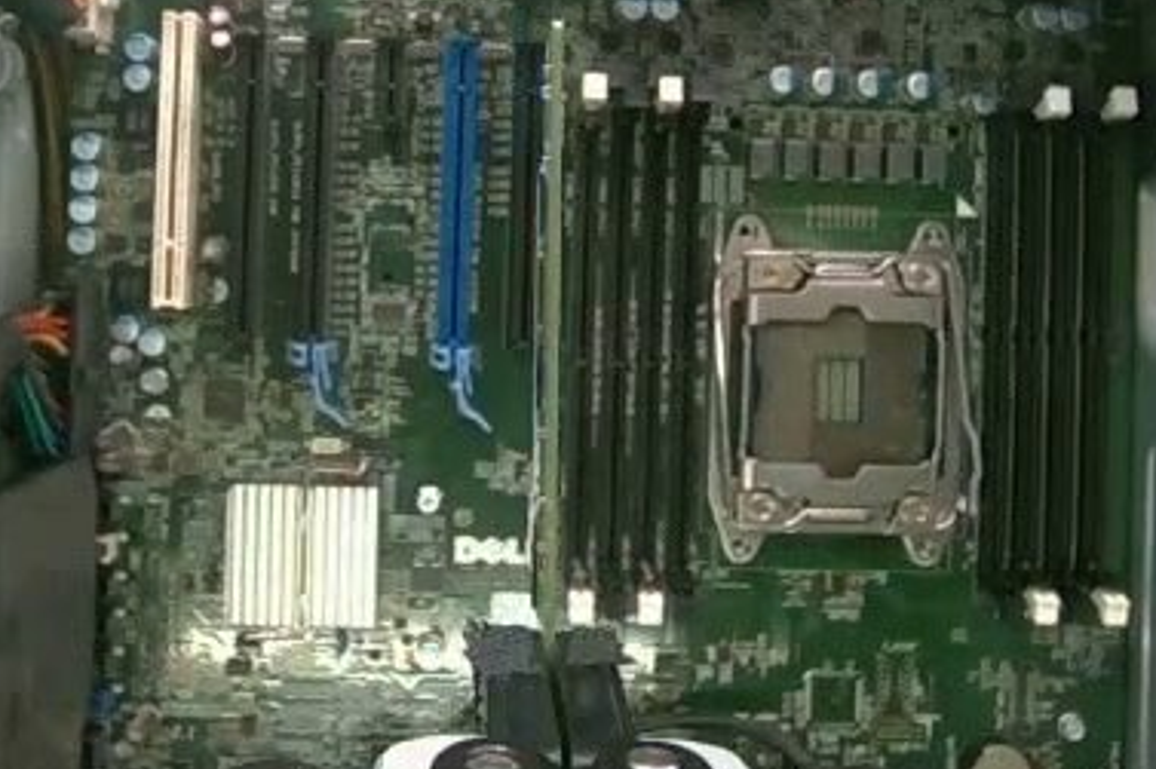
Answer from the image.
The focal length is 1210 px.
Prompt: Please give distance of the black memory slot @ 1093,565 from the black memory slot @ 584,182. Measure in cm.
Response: Around 19.0 cm

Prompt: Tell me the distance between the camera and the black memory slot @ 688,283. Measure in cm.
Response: Around 36.0 cm

